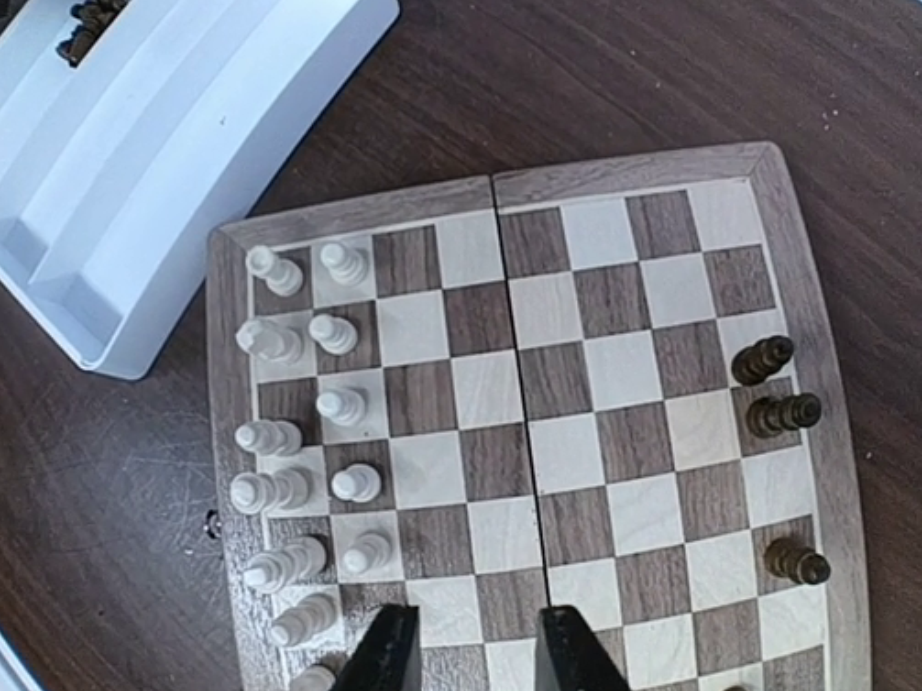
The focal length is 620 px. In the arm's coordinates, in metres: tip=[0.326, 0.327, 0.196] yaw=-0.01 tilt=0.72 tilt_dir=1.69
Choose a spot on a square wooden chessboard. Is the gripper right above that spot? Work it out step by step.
Square wooden chessboard: pixel (554, 318)
Where the gripper would land: (520, 547)
Error right in the image ≈ 0.018 m
Error up in the image ≈ 0.095 m
Image right, in the arm's axes = (cos(yaw), sin(yaw)) = (cos(-0.01), sin(-0.01)) = (1.000, -0.010)
Image up, in the arm's axes = (-sin(yaw), cos(yaw)) = (0.010, 1.000)
Move = error right × image right + error up × image up = 0.018 × (1.000, -0.010) + 0.095 × (0.010, 1.000) = (0.019, 0.095) m
Target = tip + move = (0.326, 0.327) + (0.019, 0.095) = (0.345, 0.422) m
Distance to move = √(0.019² + 0.095²) = 0.097 m
Lined up (within 0.02 m)? 0.097 ≥ 0.02, so no
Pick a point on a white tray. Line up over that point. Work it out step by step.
White tray: pixel (41, 147)
Where the gripper would land: (520, 547)
Error right in the image ≈ -0.296 m
Error up in the image ≈ 0.222 m
Image right, in the arm's axes = (cos(yaw), sin(yaw)) = (cos(-0.01), sin(-0.01)) = (1.000, -0.010)
Image up, in the arm's axes = (-sin(yaw), cos(yaw)) = (0.010, 1.000)
Move = error right × image right + error up × image up = -0.296 × (1.000, -0.010) + 0.222 × (0.010, 1.000) = (-0.294, 0.225) m
Target = tip + move = (0.326, 0.327) + (-0.294, 0.225) = (0.032, 0.552) m
Distance to move = √((-0.294)² + 0.225²) = 0.370 m
Lined up before moving (within 0.02 m)? 0.370 ≥ 0.02, so no
